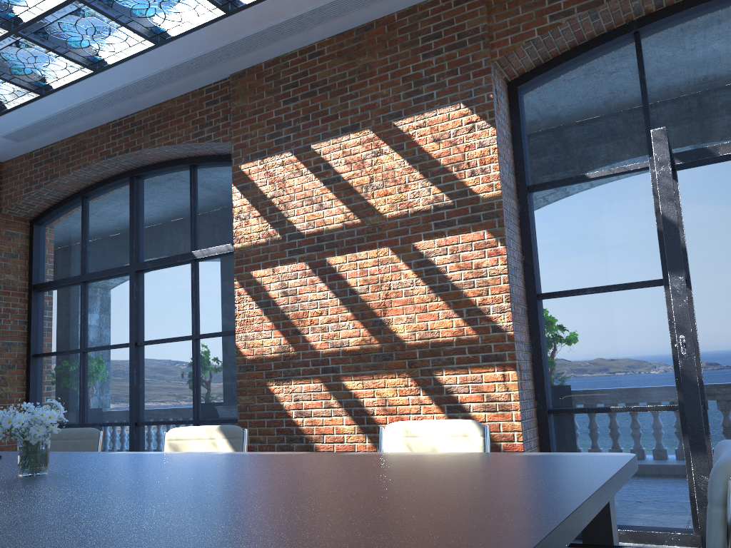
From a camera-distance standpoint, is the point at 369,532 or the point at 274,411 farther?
the point at 274,411

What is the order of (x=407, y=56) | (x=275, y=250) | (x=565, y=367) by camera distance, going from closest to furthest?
(x=565, y=367) < (x=407, y=56) < (x=275, y=250)

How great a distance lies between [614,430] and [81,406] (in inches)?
220

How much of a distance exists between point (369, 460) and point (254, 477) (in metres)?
0.50

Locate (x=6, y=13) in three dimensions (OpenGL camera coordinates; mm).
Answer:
(-2689, 2146, -4743)

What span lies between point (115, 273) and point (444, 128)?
13.6 ft

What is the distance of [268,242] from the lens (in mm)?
5373

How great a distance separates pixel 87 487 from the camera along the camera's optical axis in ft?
6.81

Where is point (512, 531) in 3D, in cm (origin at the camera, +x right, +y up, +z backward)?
(27, -42, -115)

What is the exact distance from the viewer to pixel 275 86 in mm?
5503

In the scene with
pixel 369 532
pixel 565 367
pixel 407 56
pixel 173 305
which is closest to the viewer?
pixel 369 532

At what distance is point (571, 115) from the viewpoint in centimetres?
467

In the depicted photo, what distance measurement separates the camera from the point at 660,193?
354 centimetres

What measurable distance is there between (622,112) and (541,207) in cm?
85

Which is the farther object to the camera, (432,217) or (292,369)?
(292,369)

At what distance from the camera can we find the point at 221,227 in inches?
248

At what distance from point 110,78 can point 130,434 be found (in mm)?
3506

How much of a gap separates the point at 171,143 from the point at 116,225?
1.50 metres

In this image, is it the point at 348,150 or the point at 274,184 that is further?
the point at 274,184

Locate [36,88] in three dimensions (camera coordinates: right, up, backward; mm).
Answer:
(-3061, 1960, -5891)

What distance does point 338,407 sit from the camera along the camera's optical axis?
16.0ft

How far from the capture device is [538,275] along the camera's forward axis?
4.68 meters

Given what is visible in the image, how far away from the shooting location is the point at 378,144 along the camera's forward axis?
4.92 m
